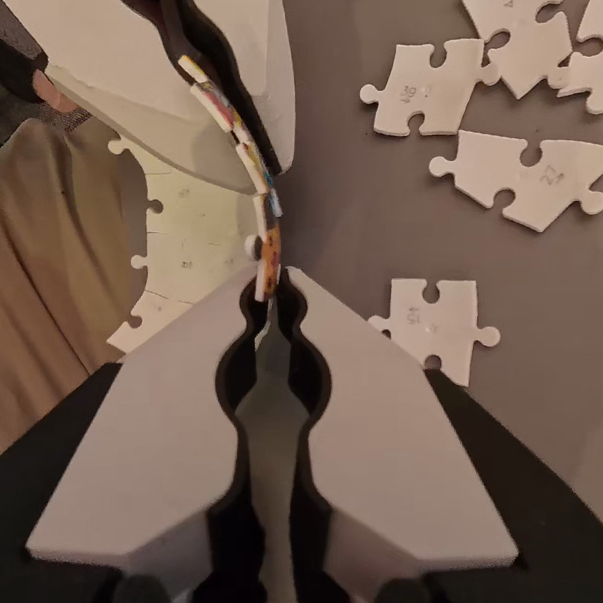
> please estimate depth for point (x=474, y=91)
156mm
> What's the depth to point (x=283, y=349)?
183mm
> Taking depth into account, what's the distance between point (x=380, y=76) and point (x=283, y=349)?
97mm
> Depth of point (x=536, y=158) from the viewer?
147mm
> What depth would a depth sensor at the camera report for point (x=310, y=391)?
104mm
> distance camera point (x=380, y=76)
171mm
